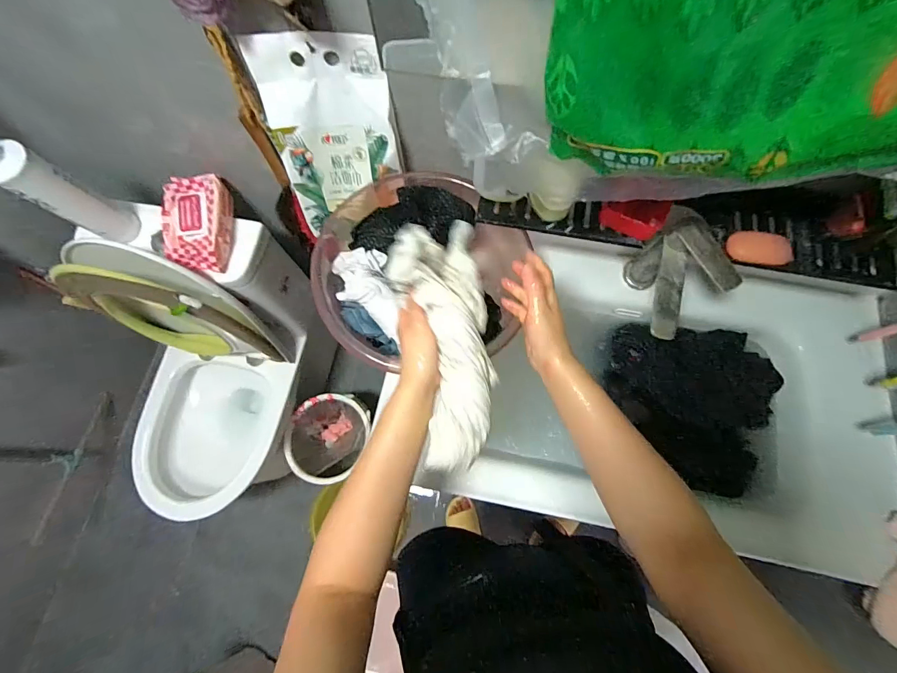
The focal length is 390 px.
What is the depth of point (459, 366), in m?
0.397
